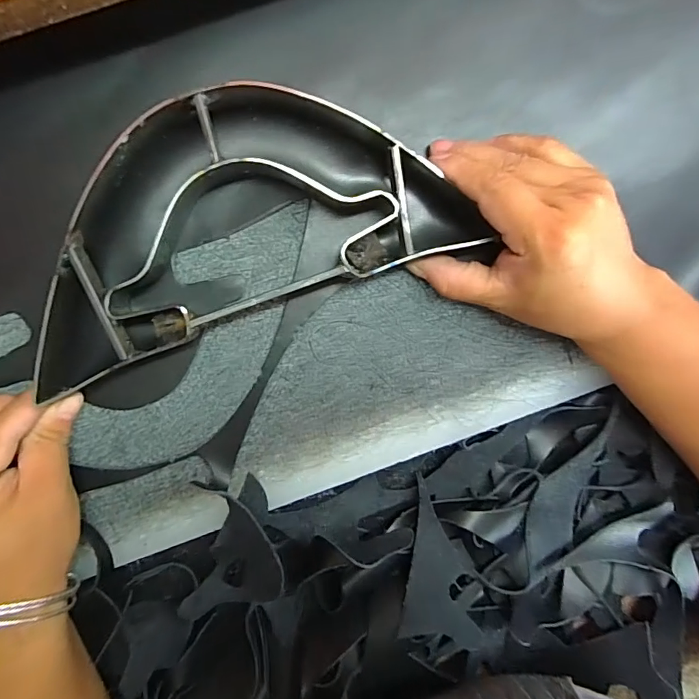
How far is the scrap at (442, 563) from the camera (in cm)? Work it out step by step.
Endpoints: (419, 473), (399, 637)
Real span ≈ 11.2 cm
Span in the image = √((419 − 399)² + (637 − 473)²) = 165 px
Focal length ≈ 460 px
Distance from the camera = focal length × real span ÷ span in the image = 460 × 11.2 ÷ 165 = 31.2 cm
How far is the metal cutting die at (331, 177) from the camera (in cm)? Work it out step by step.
Endpoints: (33, 379), (484, 218)
Real span ≈ 26.2 cm
Span in the image = √((484 − 33)² + (379 − 218)²) = 479 px
Distance from the camera = focal length × real span ÷ span in the image = 460 × 26.2 ÷ 479 = 25.2 cm
